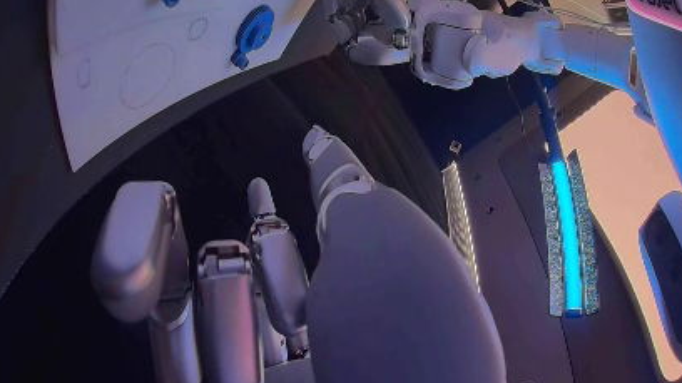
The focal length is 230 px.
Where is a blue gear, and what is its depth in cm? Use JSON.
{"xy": [256, 25], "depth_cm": 24.3}
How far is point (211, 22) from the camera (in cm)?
18.6
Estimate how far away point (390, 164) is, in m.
1.510
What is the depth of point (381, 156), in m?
1.442
